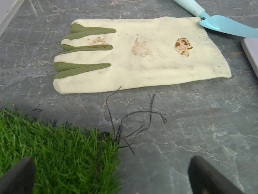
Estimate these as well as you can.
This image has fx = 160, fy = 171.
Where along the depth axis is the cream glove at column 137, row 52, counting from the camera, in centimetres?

About 24.9 centimetres.

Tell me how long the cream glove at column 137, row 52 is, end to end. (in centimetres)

About 25.7 centimetres.

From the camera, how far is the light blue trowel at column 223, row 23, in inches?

About 11.3 inches.

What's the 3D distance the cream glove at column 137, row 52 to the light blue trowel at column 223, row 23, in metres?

About 0.175 metres.

